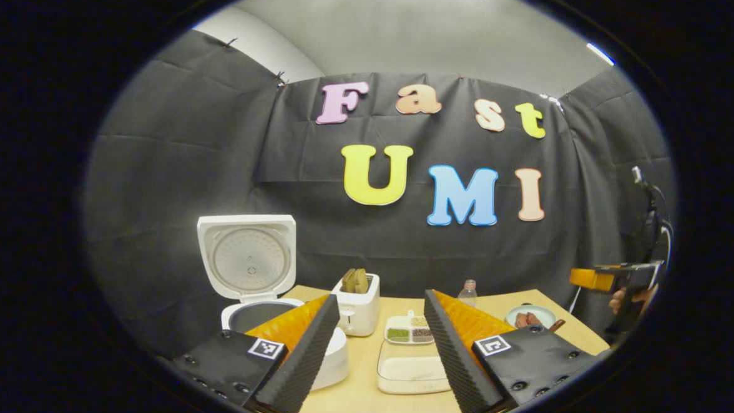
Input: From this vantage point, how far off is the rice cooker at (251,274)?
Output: Approximately 43.3 cm.
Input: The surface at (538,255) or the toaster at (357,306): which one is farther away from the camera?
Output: The surface at (538,255).
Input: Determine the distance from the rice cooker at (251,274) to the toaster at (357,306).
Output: Approximately 30.6 cm.
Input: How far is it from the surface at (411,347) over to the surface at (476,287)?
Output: Approximately 56.7 cm.
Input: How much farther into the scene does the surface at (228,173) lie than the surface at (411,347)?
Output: Approximately 39.4 cm.
